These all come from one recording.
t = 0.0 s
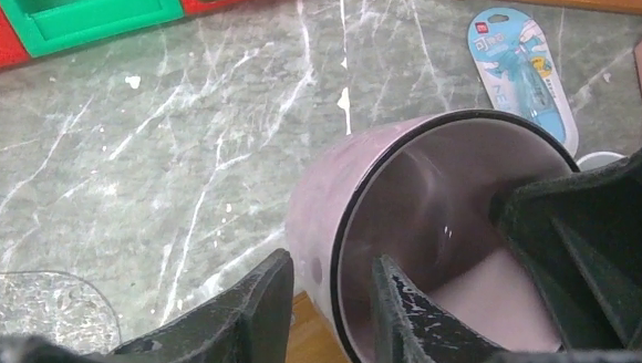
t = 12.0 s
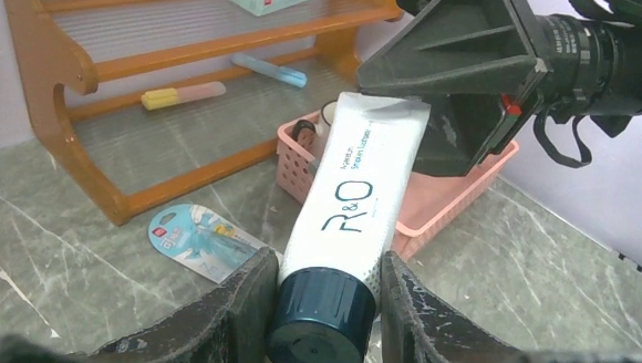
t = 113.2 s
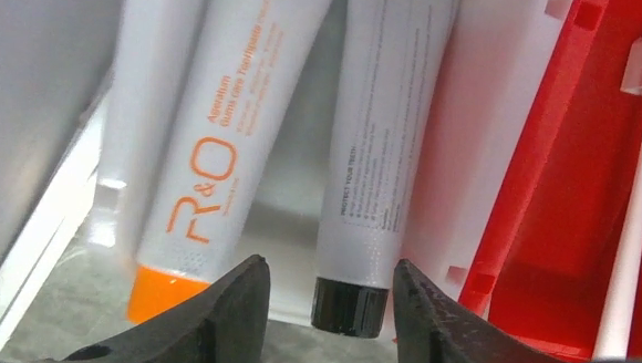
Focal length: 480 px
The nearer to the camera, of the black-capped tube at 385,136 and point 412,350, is point 412,350.
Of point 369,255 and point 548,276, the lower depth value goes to point 369,255.
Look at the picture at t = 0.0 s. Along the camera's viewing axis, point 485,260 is 17 cm out.
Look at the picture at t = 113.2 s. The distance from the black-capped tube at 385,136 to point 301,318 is 9 cm.
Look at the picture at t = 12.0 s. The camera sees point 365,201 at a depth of 15 cm.
